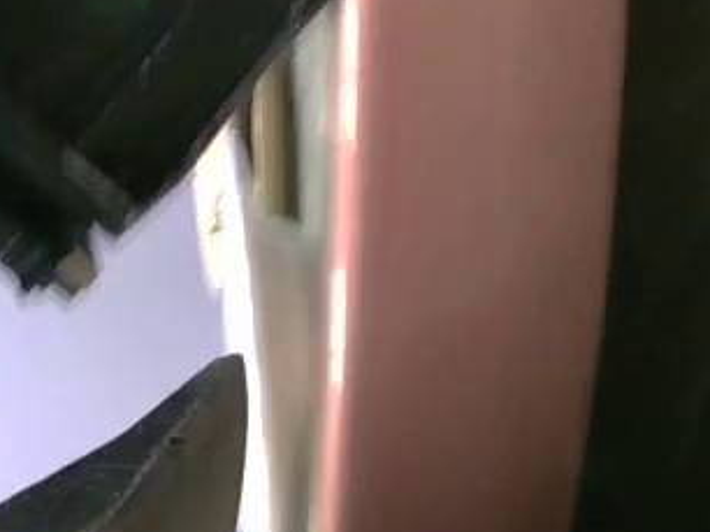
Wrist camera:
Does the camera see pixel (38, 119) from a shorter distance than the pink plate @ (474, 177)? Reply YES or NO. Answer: NO
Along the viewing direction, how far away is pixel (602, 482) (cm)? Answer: ~11.8 cm
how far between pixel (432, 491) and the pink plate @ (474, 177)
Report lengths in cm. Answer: ~2.4 cm
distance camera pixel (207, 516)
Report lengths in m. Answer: ~0.109 m
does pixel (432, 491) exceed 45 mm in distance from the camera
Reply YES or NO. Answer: YES
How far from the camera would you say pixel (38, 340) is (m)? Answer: ~0.751 m
